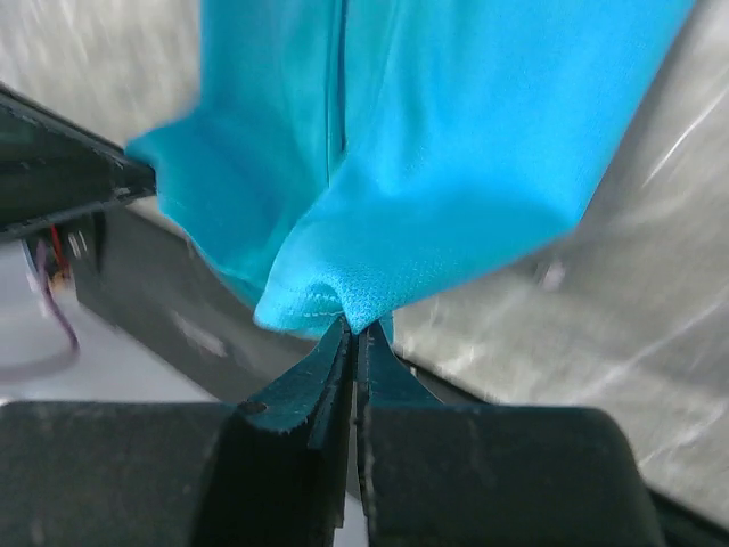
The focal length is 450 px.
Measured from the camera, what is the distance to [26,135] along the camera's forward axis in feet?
0.571

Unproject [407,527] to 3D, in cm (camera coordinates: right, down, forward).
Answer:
(0.2, 1.7, 2.9)

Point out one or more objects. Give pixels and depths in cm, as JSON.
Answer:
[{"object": "teal cloth", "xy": [342, 300], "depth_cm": 13.7}]

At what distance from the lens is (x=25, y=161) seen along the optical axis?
0.577ft

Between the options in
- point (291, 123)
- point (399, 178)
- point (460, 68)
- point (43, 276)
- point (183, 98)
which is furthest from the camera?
point (43, 276)

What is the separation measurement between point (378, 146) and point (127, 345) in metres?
0.321

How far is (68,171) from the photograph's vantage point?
0.604 ft

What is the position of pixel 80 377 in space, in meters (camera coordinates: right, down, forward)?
(-0.314, 0.114, 0.475)

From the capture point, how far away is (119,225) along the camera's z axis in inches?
13.91

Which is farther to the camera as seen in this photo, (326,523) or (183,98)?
(183,98)

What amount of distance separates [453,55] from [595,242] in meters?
0.094

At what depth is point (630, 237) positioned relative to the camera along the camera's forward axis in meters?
0.169

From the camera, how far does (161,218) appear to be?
1.061 feet

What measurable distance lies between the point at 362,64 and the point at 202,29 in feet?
0.336

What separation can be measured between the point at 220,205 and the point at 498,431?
0.683 feet

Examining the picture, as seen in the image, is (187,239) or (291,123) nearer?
(291,123)

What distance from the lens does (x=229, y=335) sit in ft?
1.029

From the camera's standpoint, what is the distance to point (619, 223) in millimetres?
170
